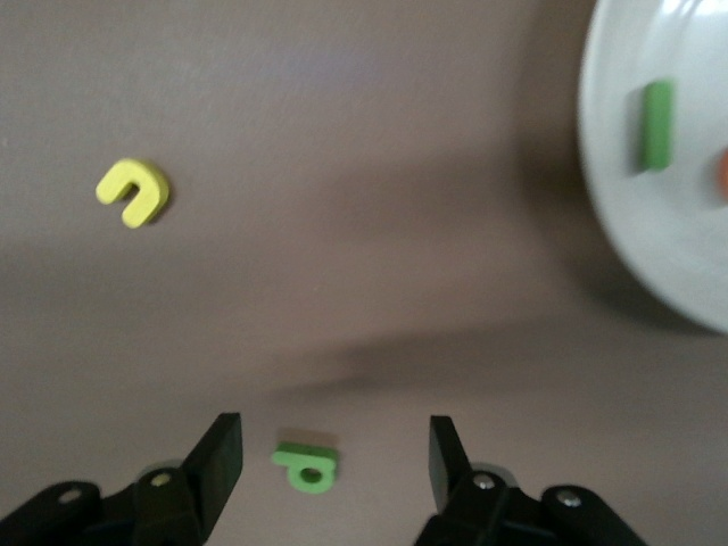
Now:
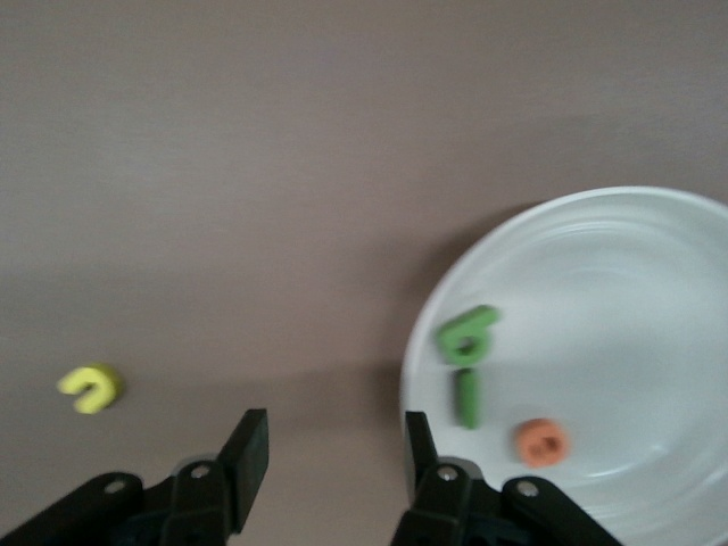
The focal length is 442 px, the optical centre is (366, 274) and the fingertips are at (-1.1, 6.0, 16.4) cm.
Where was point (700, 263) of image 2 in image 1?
out of view
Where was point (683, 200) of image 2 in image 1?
out of view
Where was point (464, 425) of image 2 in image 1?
[649, 168]
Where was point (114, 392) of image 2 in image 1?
[163, 195]
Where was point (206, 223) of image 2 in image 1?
out of view
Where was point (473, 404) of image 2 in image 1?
[664, 125]
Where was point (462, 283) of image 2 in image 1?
out of view
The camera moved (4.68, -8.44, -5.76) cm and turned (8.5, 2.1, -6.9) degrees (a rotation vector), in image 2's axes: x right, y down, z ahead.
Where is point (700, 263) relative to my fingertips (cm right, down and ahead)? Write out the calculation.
Match in image 1: out of view, so can't triangulate
Estimated depth ≈ 21.2 cm
Right of the camera ≈ 16.2 cm
Down from the camera ≈ -0.6 cm
Offset = (right, down, depth) - fingertips = (16.2, -0.6, 21.2) - (-1.1, 6.0, 16.4) = (17.3, -6.6, 4.8) cm
Between the fingers? no
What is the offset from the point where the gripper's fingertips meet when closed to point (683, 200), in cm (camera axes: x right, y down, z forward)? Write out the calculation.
Match in image 1: out of view, so can't triangulate
Estimated depth ≈ 19.8 cm
Right of the camera ≈ 14.4 cm
Down from the camera ≈ -3.4 cm
Offset = (right, down, depth) - fingertips = (14.4, -3.4, 19.8) - (-1.1, 6.0, 16.4) = (15.5, -9.4, 3.4) cm
Between the fingers? no
